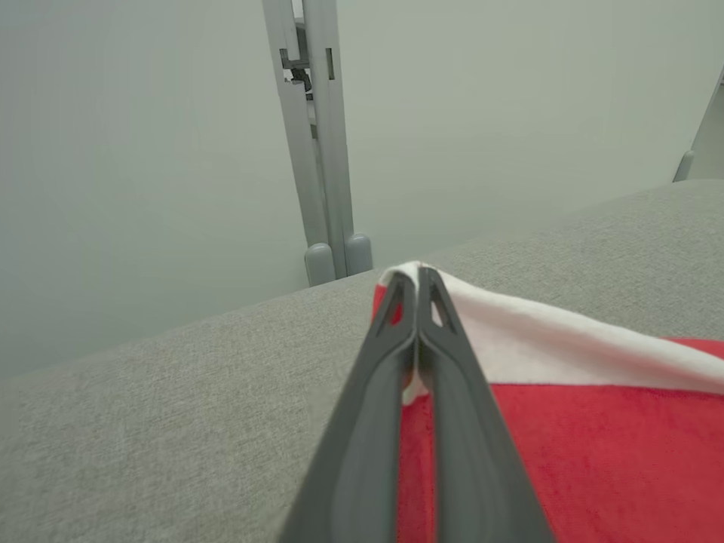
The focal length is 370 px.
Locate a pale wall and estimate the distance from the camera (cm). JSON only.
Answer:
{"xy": [110, 151], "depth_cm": 41.1}

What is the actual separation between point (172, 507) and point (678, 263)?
1.182 feet

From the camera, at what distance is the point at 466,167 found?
23.42 inches

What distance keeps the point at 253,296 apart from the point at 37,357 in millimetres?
268

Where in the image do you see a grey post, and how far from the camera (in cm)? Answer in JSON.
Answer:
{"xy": [317, 151], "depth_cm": 49.9}

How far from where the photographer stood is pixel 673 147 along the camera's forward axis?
796mm

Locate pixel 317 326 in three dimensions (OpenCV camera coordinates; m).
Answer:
(-0.028, 0.035, 0.243)

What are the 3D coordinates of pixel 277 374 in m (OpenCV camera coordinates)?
(-0.046, 0.057, 0.210)

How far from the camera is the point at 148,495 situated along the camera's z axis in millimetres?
161

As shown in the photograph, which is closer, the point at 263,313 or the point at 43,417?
the point at 43,417

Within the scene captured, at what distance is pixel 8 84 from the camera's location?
35.2cm

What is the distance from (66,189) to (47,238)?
0.063m

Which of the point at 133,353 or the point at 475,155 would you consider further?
the point at 475,155

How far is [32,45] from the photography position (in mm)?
344

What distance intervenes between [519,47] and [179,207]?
0.531m

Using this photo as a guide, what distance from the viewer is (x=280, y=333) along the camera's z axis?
24.2 centimetres

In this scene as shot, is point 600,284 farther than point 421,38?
No

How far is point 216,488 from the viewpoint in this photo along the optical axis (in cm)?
16.1

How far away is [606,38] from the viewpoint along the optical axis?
0.569 metres
